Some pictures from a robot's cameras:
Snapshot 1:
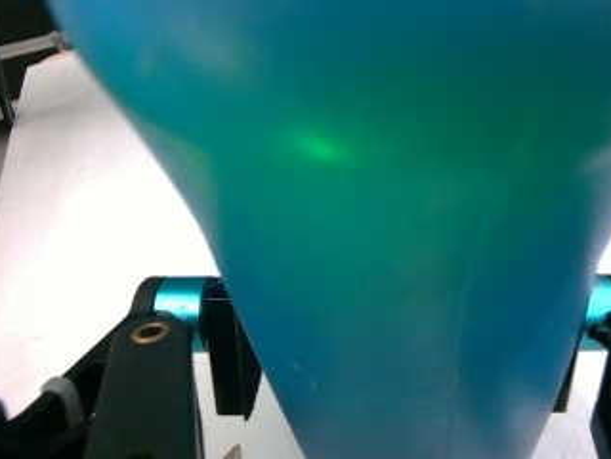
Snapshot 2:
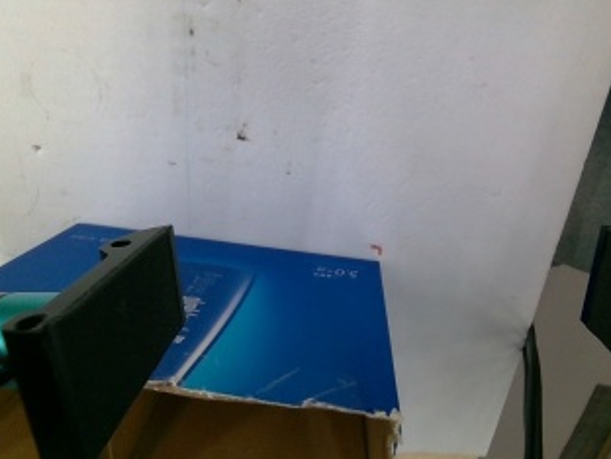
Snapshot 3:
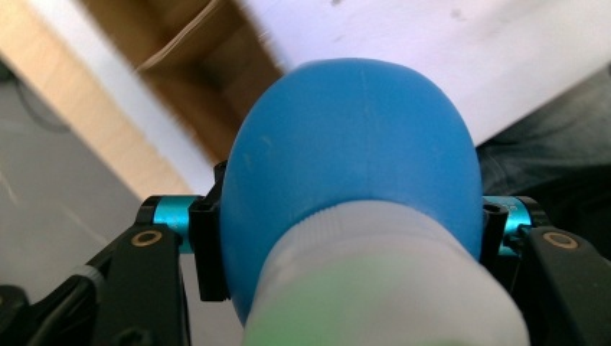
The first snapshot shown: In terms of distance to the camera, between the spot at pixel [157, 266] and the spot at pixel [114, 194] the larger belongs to the spot at pixel [114, 194].
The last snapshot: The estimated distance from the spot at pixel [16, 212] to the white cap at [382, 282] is 166.6 cm.
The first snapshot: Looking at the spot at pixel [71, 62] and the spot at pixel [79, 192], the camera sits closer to the spot at pixel [79, 192].
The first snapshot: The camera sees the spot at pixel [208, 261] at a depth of 23.1 cm.
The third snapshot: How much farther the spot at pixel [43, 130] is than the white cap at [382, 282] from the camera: 108.1 cm.
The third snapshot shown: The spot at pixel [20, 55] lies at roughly 40.2 cm from the camera.
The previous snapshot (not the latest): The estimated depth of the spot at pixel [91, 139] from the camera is 33.1 cm.
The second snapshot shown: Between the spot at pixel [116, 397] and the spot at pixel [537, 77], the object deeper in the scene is the spot at pixel [537, 77].
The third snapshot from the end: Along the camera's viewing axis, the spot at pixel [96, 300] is 22.4 cm out.
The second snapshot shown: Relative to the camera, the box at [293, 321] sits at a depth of 25.9 cm.
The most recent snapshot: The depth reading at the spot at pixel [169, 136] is 43.1 cm.
